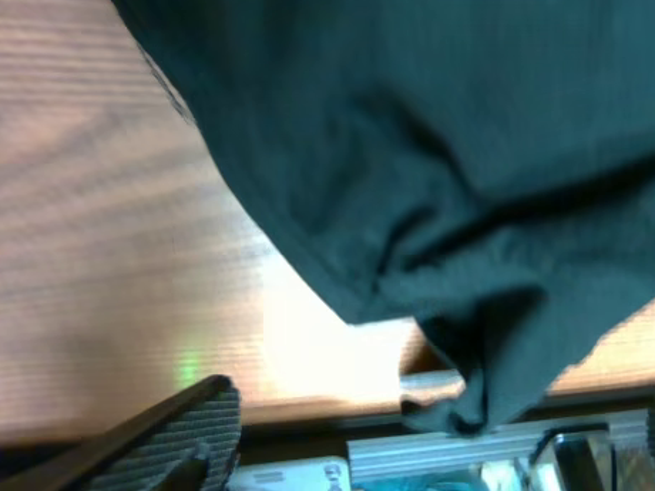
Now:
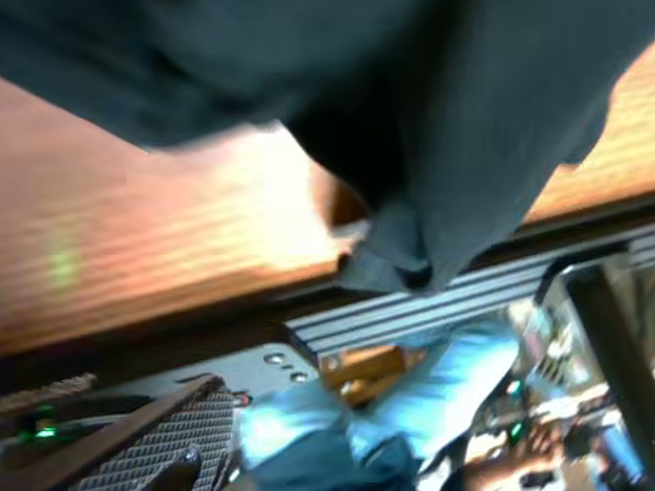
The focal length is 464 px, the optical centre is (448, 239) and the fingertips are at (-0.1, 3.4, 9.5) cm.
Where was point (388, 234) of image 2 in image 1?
[463, 393]
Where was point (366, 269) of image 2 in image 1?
[433, 412]
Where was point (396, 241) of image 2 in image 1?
[467, 398]
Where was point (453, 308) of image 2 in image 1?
[470, 453]
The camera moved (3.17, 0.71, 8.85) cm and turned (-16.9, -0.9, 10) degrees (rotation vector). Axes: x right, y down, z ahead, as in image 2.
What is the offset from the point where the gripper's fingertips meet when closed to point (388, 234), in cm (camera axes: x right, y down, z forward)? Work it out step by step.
In image 1: (463, 393)
Lens distortion: small
Without the rotation = (463, 393) rotated by (16.9, 0.9, -10) degrees = (483, 246)
Shift in x = 483 - 388 = 95 px
Pixels from centre = 483 - 448 = 35 px
Depth = (focal length * move right - pixels from centre * move ahead) / shift = (464 * 3.17 - 35 * 8.85) / 95 = (1470.88 - 309.75) / 95 = 1161.13 / 95 = 12.2 cm
Right of the camera = (x - centre x) * depth / focal length = (388 - 448) * 12.2 / 464 = -1.6 cm
Down from the camera = (y - centre y) * depth / focal length = (234 - 239) * 12.2 / 464 = -0.1 cm
From the fingertips = (right, down, depth) - fingertips = (-1.6, -0.1, 12.2) - (-0.1, 3.4, 9.5) = (-1.5, -3.5, 2.7) cm
Between the fingers? no
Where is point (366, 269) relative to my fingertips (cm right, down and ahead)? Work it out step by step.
In image 1: (433, 412)
Lens distortion: small
Without the rotation = (433, 412) rotated by (16.9, 0.9, -10) degrees = (458, 268)
Shift in x = 458 - 366 = 92 px
Pixels from centre = 458 - 448 = 10 px
Depth = (focal length * move right - pixels from centre * move ahead) / shift = (464 * 3.17 - 10 * 8.85) / 92 = (1470.88 - 88.5) / 92 = 1382.38 / 92 = 15.0 cm
Right of the camera = (x - centre x) * depth / focal length = (366 - 448) * 15.0 / 464 = -2.7 cm
Down from the camera = (y - centre y) * depth / focal length = (269 - 239) * 15.0 / 464 = 1.0 cm
From the fingertips = (right, down, depth) - fingertips = (-2.7, 1.0, 15.0) - (-0.1, 3.4, 9.5) = (-2.6, -2.4, 5.5) cm
Between the fingers? no
